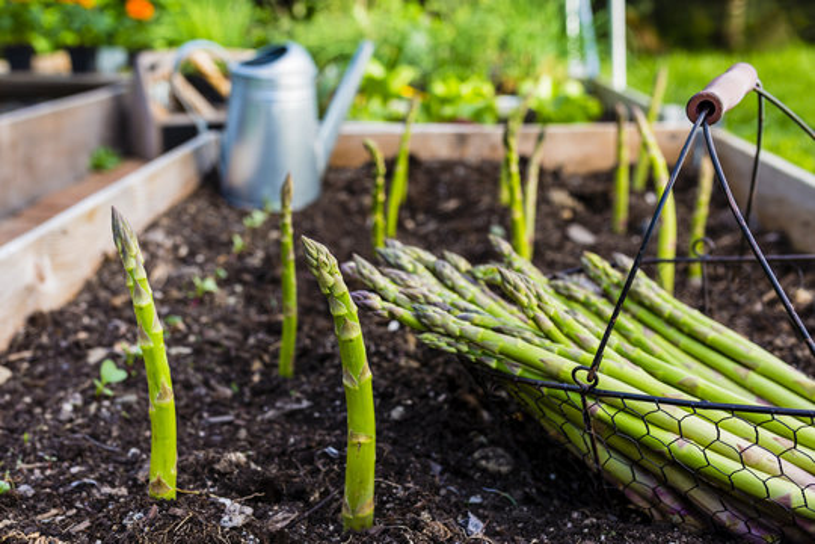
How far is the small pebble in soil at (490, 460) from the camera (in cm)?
149.3
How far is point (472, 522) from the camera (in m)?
1.304
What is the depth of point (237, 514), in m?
1.288
